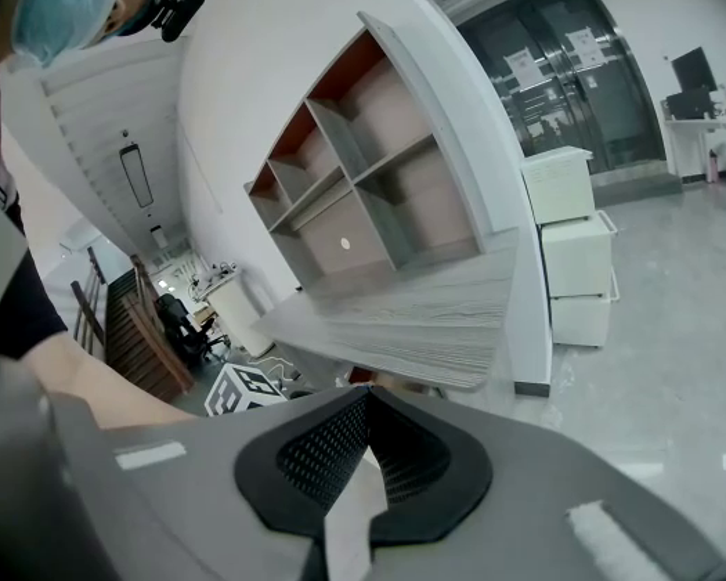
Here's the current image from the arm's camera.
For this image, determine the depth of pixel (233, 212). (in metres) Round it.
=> 1.43 m
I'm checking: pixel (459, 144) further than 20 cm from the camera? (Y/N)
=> Y
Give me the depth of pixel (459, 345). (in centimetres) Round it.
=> 23 cm
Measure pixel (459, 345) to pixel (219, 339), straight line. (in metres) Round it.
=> 3.60 m
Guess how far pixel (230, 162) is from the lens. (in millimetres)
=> 1081 mm
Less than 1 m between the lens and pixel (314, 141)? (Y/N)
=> Y
